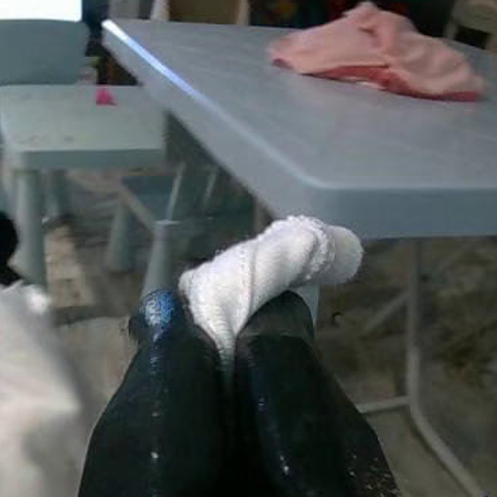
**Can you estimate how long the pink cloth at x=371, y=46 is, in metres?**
0.220

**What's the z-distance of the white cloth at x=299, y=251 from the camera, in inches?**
3.5

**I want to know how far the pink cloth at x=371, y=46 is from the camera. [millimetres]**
666

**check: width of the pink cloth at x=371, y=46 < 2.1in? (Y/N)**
N.

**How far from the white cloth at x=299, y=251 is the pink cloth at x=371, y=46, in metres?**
0.679

